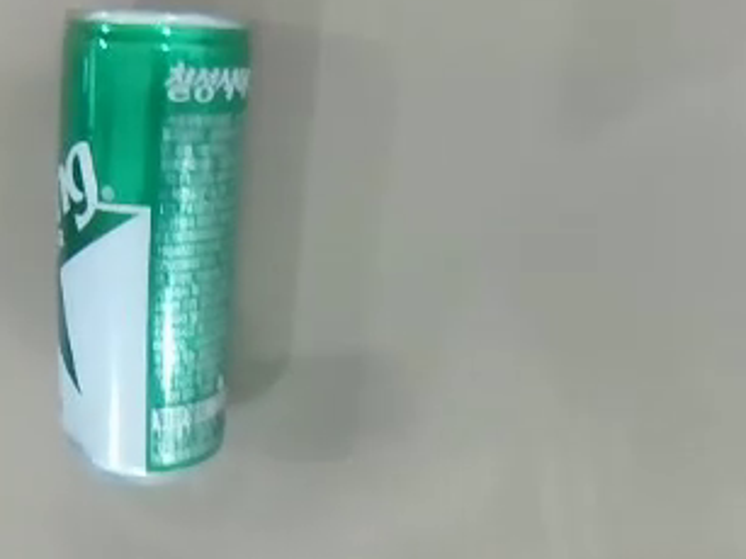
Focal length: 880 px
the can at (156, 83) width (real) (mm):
49
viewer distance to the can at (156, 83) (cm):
21.2
